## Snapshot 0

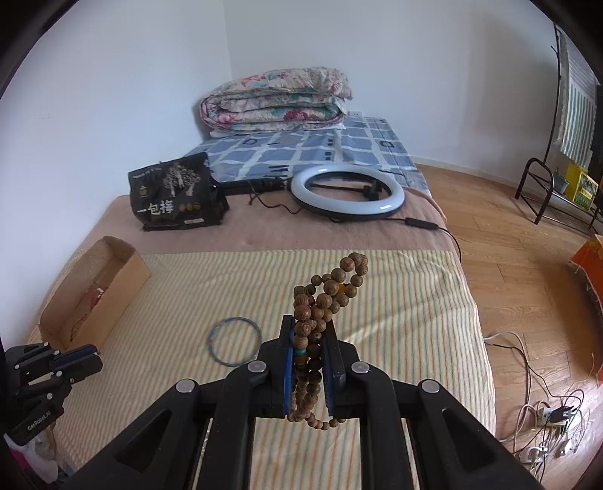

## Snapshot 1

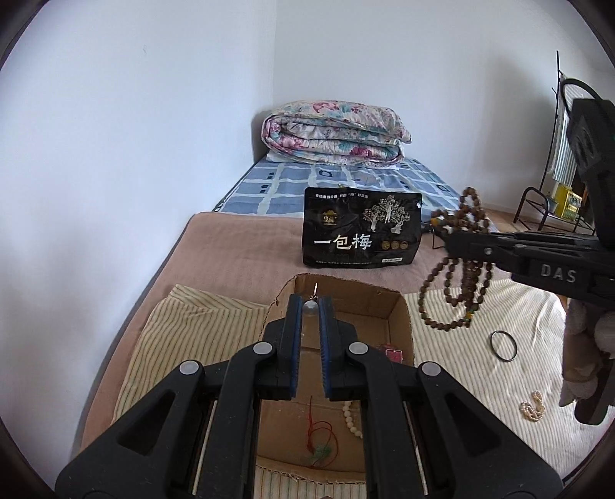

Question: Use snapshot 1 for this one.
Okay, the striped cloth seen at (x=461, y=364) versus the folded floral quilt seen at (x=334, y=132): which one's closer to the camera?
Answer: The striped cloth.

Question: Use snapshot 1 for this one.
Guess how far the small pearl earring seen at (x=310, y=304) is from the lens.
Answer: Roughly 11.9 cm.

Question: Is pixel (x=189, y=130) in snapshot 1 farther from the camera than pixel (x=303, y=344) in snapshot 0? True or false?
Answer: True.

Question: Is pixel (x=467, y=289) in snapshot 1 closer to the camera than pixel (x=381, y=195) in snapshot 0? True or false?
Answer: True.

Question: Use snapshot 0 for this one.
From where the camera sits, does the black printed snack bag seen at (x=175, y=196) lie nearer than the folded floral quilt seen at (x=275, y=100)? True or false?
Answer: True.

